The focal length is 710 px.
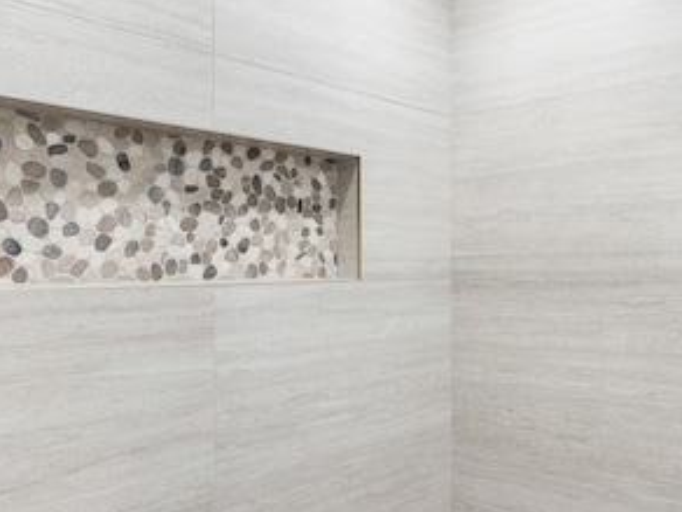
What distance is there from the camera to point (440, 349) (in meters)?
2.40

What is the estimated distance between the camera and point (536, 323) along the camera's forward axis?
220 centimetres

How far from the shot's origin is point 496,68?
2.33 metres

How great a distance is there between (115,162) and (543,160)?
1.26m

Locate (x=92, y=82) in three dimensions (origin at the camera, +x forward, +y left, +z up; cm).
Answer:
(154, 51, 36)

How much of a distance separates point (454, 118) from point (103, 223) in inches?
50.5

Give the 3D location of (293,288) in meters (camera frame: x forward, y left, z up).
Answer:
(1.93, 0.12, -0.09)

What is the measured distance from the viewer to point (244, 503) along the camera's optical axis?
180 cm

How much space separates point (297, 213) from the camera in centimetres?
210

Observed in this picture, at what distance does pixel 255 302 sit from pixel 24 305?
566 millimetres

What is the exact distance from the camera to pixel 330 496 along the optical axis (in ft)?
6.61

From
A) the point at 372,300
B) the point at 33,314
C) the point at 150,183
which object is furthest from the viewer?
the point at 372,300

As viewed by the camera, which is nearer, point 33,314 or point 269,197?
point 33,314

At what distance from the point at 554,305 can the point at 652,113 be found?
63 centimetres

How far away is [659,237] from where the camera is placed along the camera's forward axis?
1933 millimetres

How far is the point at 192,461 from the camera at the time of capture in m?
1.70

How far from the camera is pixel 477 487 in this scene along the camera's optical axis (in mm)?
2370

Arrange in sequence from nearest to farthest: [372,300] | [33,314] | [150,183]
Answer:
[33,314]
[150,183]
[372,300]

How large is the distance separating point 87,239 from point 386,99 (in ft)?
3.35

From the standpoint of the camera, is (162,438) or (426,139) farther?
(426,139)

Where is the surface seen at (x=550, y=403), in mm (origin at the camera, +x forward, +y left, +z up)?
(2168, -662, -463)

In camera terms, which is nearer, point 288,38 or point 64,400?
point 64,400

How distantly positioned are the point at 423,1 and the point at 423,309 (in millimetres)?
1028
